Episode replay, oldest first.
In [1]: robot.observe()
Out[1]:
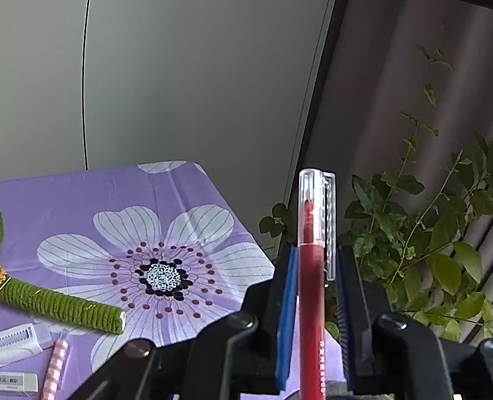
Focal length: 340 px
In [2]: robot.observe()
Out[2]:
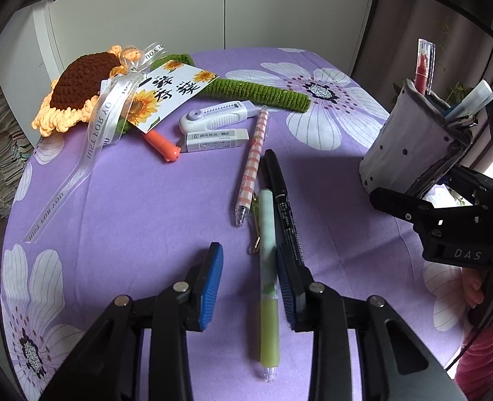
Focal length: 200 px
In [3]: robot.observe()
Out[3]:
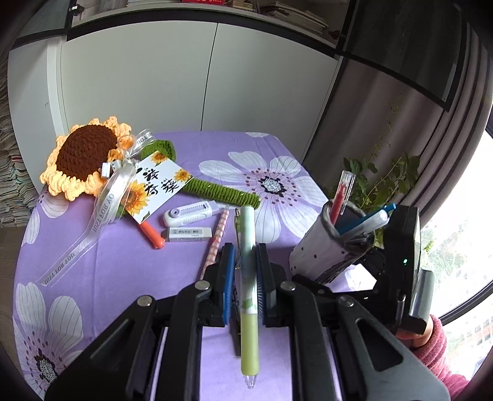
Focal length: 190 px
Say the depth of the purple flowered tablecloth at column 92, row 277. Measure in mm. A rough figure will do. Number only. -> 156
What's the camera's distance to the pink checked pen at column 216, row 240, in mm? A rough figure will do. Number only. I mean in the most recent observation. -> 232
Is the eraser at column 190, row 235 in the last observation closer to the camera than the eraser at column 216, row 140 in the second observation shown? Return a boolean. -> False
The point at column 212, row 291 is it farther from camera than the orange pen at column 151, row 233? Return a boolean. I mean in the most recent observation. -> False
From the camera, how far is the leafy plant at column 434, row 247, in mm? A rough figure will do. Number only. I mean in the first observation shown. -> 510
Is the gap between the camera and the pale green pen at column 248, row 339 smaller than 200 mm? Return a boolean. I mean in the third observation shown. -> True
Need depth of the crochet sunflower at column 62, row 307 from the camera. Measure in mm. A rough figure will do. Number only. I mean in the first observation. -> 231
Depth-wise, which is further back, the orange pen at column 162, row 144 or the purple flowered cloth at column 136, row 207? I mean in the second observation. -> orange pen
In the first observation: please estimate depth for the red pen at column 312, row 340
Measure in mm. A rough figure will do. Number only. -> 115
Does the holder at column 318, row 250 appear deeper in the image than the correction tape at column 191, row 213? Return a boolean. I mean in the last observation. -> False
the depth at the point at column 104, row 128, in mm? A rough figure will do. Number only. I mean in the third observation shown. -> 252
